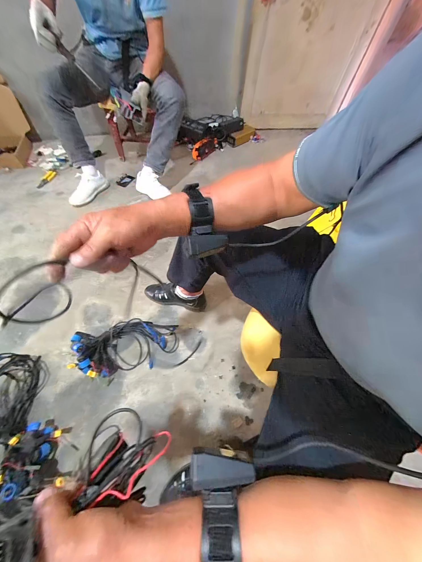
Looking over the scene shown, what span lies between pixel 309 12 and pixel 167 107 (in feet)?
3.168

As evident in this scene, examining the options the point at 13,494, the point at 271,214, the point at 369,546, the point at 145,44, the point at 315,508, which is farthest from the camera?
the point at 145,44

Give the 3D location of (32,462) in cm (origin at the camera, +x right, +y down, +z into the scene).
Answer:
(-47.6, 48.7, 54.5)

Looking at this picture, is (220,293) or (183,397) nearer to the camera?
(183,397)

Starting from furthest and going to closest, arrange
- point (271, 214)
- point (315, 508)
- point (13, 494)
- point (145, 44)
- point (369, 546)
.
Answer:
1. point (145, 44)
2. point (13, 494)
3. point (271, 214)
4. point (315, 508)
5. point (369, 546)

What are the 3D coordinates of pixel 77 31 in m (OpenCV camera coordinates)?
(-0.598, -1.120, 0.913)

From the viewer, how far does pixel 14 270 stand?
92.0 cm

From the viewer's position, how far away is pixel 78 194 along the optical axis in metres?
1.081

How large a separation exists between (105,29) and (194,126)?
55.4 centimetres

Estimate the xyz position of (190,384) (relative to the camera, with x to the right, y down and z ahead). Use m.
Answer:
(-0.074, 0.372, 0.729)

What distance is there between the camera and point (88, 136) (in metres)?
1.322

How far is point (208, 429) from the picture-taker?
2.174ft

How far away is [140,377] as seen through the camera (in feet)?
2.406

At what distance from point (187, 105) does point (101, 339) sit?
1.533 meters

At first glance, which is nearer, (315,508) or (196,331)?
(315,508)

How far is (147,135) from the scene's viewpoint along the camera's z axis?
1.495m

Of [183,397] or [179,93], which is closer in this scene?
[183,397]

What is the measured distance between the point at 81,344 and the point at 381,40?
2.470 meters

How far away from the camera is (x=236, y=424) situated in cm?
67.8

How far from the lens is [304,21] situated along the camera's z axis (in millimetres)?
1116

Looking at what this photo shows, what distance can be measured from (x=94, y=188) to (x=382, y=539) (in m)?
1.444

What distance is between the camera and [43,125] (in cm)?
132.1

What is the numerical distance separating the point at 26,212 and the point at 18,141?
2.400ft
